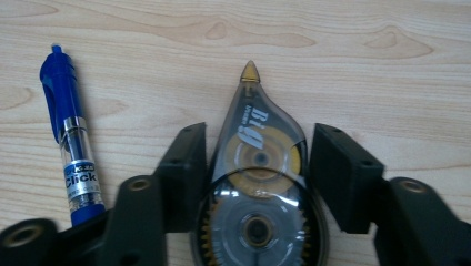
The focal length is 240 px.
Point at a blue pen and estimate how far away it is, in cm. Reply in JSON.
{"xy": [58, 78], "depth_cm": 11.9}
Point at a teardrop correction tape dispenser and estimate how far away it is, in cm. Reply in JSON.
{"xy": [262, 226], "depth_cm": 7.5}
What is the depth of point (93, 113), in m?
0.122
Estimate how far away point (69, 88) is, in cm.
11.8
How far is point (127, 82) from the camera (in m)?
0.130
